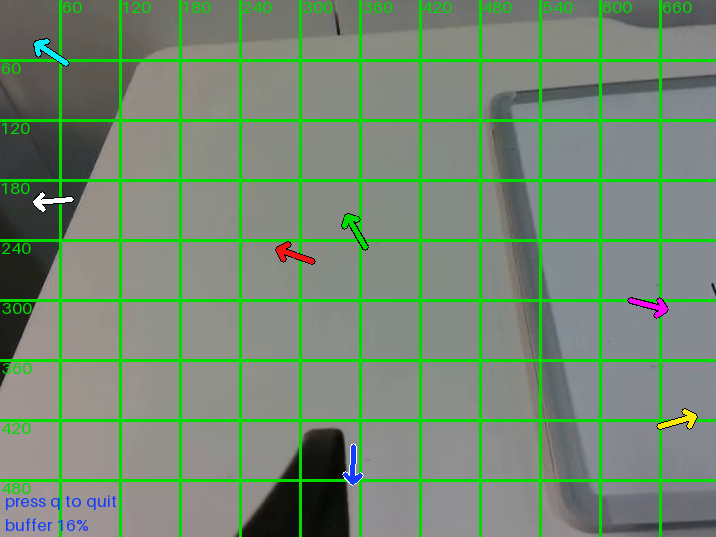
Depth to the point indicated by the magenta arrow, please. 0.464 m.
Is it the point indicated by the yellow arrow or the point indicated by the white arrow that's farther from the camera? The point indicated by the white arrow.
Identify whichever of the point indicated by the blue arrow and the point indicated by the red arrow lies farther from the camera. The point indicated by the red arrow.
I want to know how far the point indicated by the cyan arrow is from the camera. 0.739 m.
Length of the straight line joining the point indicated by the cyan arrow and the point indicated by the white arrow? 0.234 m.
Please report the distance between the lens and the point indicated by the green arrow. 0.554 m.
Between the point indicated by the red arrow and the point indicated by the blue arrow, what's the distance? 0.199 m.
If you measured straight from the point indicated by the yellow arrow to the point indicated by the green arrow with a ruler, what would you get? 0.279 m.
